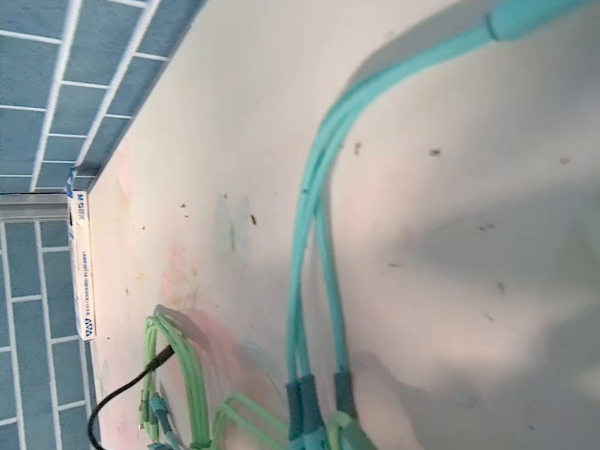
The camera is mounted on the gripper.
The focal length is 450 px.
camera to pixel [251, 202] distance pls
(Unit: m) 0.22 m
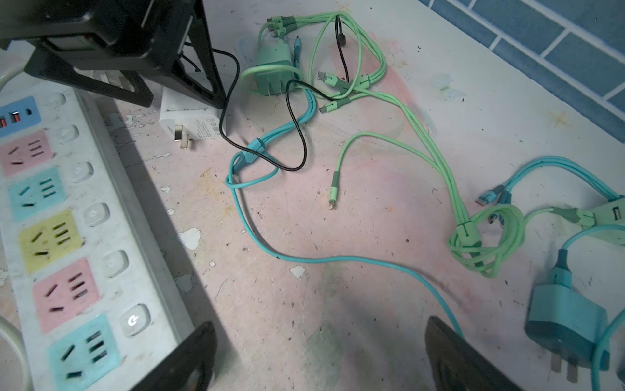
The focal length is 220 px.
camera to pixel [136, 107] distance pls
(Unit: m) 0.24 m
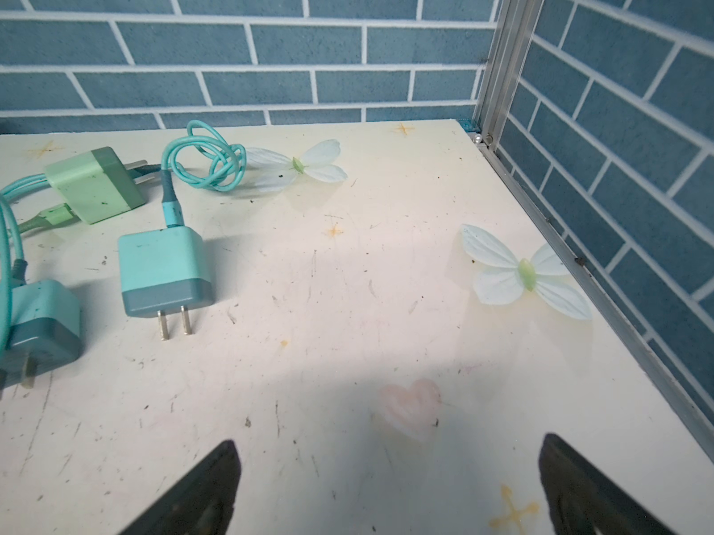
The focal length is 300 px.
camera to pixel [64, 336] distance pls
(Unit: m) 0.18 m
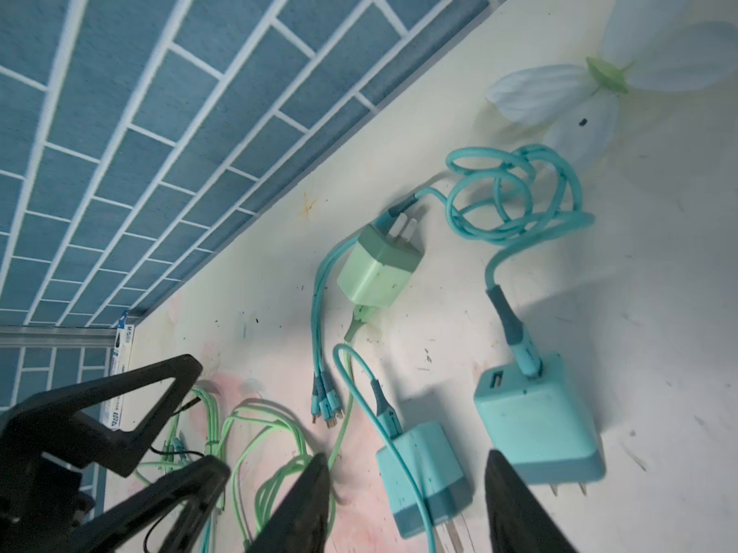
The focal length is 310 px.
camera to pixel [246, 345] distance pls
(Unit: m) 0.36 m
